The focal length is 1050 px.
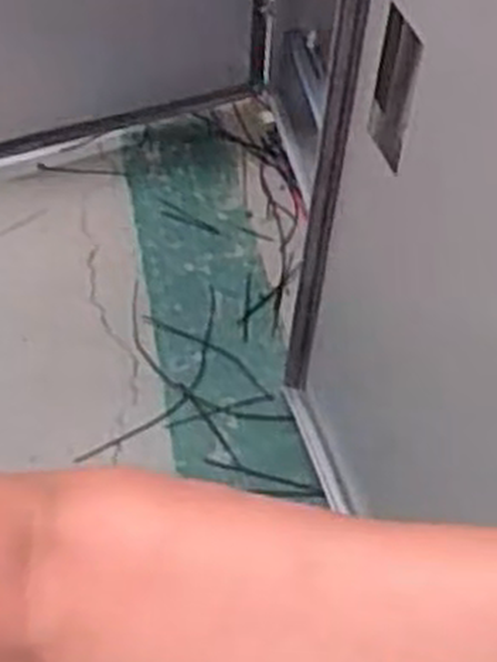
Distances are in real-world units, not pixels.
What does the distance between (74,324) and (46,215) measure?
0.575ft

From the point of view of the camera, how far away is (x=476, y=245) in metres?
0.786

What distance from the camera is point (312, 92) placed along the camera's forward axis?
1.443 m

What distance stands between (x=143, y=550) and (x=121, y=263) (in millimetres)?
948

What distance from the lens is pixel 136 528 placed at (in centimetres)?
39.4

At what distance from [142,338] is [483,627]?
2.984 ft

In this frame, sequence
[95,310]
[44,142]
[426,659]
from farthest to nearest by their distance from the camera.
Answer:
[44,142] → [95,310] → [426,659]

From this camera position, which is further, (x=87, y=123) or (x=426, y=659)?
(x=87, y=123)

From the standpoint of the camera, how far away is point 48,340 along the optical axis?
124.5cm

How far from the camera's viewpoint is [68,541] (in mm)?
393

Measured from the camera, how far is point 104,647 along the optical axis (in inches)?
15.16

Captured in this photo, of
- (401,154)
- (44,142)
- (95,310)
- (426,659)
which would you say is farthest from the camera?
(44,142)

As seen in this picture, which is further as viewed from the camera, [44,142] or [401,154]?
[44,142]

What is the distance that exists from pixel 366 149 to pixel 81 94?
26.13 inches

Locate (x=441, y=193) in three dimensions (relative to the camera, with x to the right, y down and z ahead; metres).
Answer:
(0.147, -0.106, 0.794)

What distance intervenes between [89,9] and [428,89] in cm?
72.8

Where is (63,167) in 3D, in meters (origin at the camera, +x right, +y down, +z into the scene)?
(-0.252, -0.222, 1.400)

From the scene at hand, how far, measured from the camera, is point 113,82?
1.408m

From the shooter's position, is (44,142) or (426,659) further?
(44,142)

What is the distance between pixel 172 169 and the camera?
139.9cm

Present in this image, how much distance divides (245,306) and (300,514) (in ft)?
2.904

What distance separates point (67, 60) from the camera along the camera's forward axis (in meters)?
1.376

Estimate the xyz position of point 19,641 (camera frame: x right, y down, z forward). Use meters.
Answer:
(-0.081, 0.108, 0.386)
